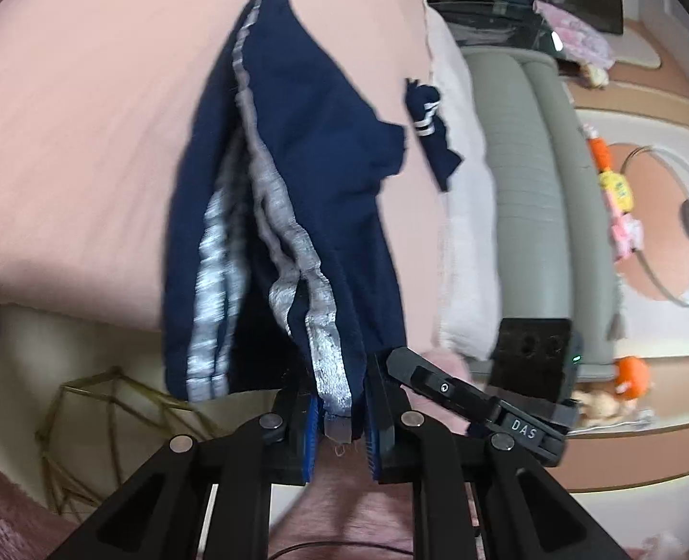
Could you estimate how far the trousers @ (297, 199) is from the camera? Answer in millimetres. 116 millimetres
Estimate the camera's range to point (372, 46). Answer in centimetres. 30.2 centimetres
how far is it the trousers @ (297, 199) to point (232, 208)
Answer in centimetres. 3.4 centimetres
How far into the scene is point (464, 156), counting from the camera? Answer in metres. 0.684 metres
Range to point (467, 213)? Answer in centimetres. 61.8 centimetres
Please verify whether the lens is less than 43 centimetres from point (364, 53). Yep
